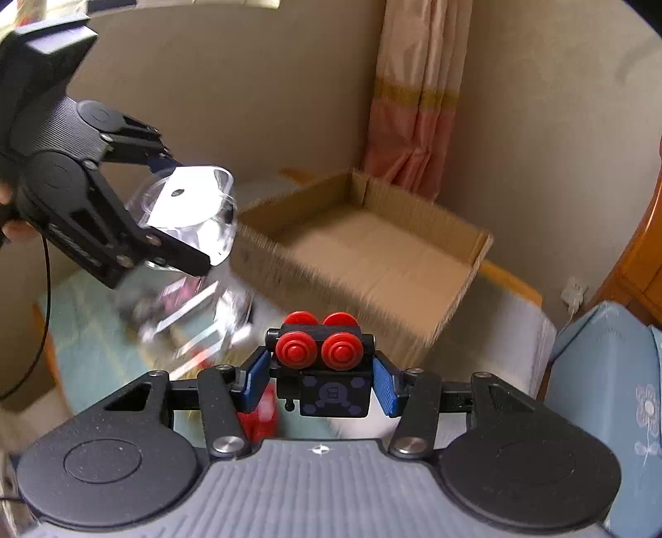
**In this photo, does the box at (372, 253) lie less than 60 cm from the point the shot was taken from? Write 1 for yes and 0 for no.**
1

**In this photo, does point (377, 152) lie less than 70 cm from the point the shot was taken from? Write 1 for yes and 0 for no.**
0

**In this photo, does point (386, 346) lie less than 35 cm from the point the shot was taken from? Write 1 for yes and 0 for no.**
1

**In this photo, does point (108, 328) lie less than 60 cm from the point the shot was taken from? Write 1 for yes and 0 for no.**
1

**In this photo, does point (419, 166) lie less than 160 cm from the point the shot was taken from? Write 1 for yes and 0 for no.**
1

